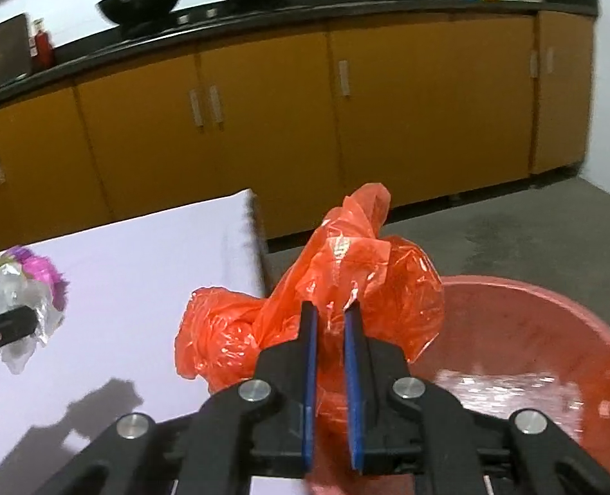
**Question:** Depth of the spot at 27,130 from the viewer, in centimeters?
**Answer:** 95.6 centimeters.

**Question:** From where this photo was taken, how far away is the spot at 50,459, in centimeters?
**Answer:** 23.3 centimeters.

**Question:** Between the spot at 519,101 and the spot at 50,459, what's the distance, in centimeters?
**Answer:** 156.8 centimeters.

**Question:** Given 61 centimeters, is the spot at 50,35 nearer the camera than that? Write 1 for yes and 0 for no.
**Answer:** 0

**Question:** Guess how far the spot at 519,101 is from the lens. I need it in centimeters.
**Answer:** 122.5 centimeters.

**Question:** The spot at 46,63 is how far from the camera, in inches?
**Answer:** 49.4 inches.

